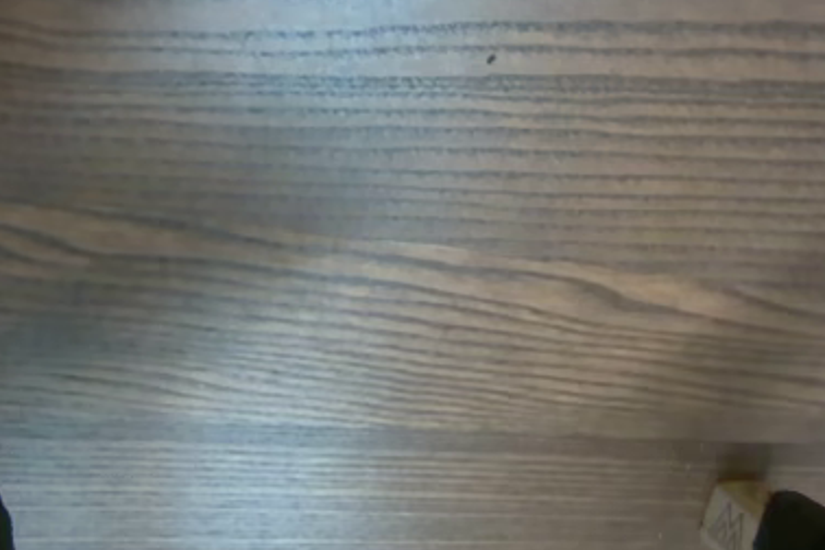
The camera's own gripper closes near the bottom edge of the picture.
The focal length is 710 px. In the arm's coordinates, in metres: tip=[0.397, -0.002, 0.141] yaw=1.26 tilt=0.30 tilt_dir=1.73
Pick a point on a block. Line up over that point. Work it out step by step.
Block: at (740, 496)
Going straight down, the gripper lands at: (249, 241)
Offset right in the image ≈ 0.214 m
Offset up in the image ≈ -0.129 m
Image right, in the arm's axes = (cos(yaw), sin(yaw)) = (cos(1.26), sin(1.26)) = (0.306, 0.952)
Image up, in the arm's axes = (-sin(yaw), cos(yaw)) = (-0.952, 0.306)
Move = offset right × image right + offset up × image up = 0.214 × (0.306, 0.952) + (-0.129) × (-0.952, 0.306) = (0.188, 0.164) m
New position = tip + move = (0.397, -0.002) + (0.188, 0.164) = (0.585, 0.162) m
Distance to move = √(0.188² + 0.164²) = 0.249 m
Lined up before the move (within 0.02 m)? 0.249 ≥ 0.02, so no
